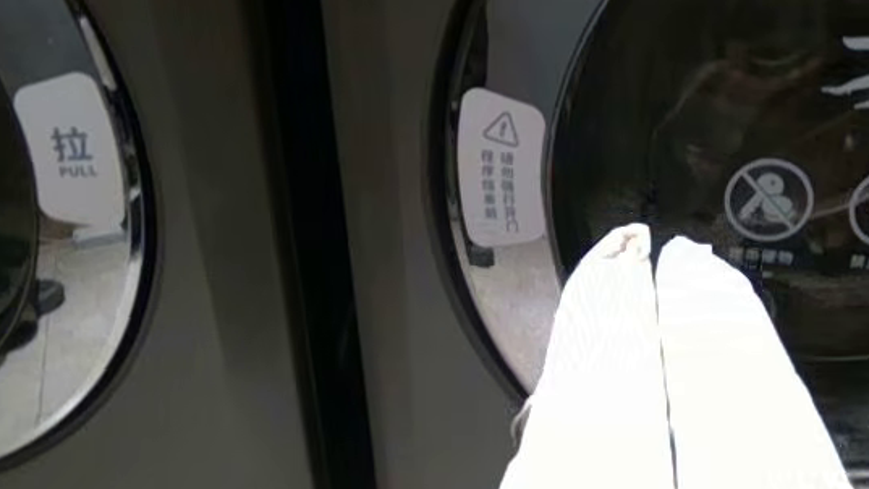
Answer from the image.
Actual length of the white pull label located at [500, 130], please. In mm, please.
90
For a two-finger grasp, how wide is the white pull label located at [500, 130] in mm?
49
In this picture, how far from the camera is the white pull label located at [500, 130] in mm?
608
